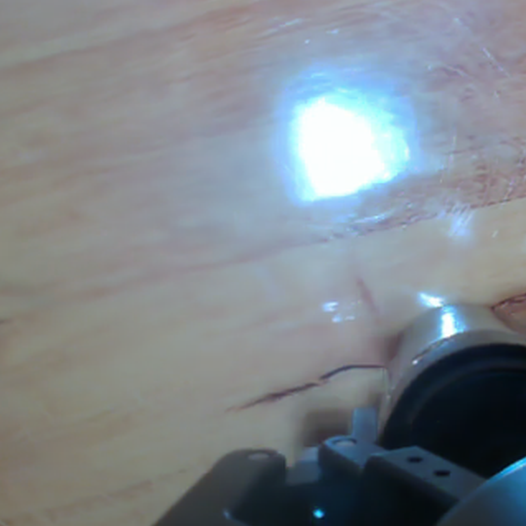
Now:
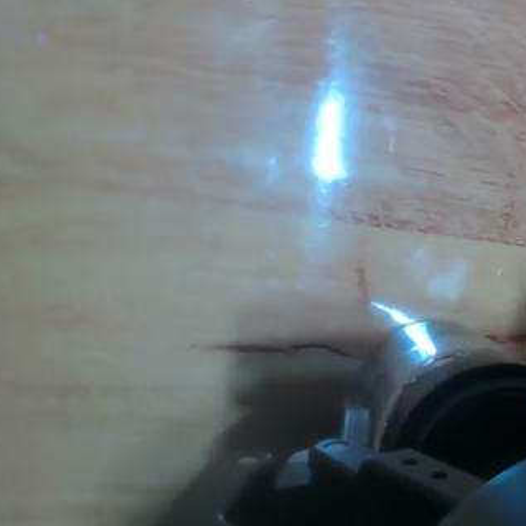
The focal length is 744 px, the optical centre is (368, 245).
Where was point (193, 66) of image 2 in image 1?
[136, 150]
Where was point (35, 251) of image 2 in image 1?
[59, 373]
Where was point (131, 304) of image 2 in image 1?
[160, 390]
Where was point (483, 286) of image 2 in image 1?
[485, 252]
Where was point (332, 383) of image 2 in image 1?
[373, 398]
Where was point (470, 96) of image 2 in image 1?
[404, 76]
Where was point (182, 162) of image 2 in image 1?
[158, 242]
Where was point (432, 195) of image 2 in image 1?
[402, 184]
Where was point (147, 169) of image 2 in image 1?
[129, 260]
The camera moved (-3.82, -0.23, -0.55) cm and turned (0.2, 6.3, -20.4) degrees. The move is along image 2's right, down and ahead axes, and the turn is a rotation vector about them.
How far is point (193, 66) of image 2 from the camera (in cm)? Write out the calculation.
In image 1: (136, 150)
Lens distortion: small
Corrected for the turn = (136, 150) rotated by (-0.2, -6.3, 20.4) degrees = (95, 56)
Parallax in x = 95 - 193 = -98 px
Pixels from centre = 95 - 368 = -273 px
Depth = (focal length * move right - pixels from centre * move ahead) / parallax = (744 * (-3.82) - (-273) * (-0.55)) / (-98) = (-2842.08 - 150.15) / (-98) = -2992.23 / (-98) = 30.5 cm
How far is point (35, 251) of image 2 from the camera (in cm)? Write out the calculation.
In image 1: (59, 373)
Lens distortion: small
Corrected for the turn = (59, 373) rotated by (-0.2, -6.3, 20.4) degrees = (-68, 246)
Parallax in x = -68 - 35 = -103 px
Pixels from centre = -68 - 368 = -436 px
Depth = (focal length * move right - pixels from centre * move ahead) / parallax = (744 * (-3.82) - (-436) * (-0.55)) / (-103) = (-2842.08 - 239.8) / (-103) = -3081.88 / (-103) = 29.9 cm
